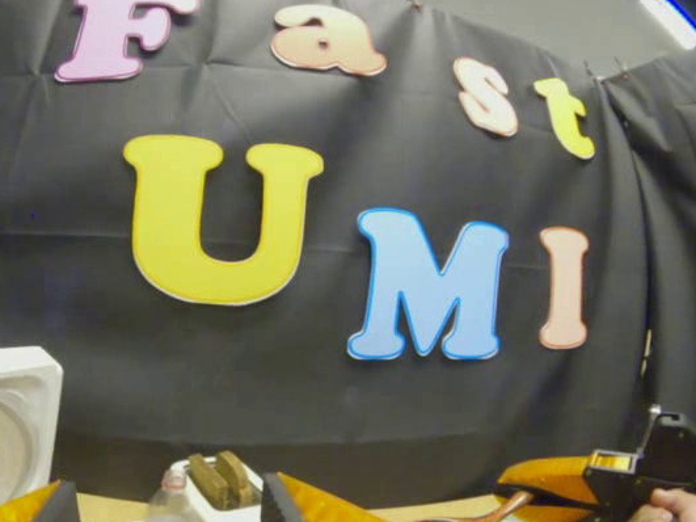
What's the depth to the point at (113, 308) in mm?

643

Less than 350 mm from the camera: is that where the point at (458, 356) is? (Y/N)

N.

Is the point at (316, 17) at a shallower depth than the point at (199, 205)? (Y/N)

N.

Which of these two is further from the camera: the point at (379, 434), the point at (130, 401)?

point at (379, 434)

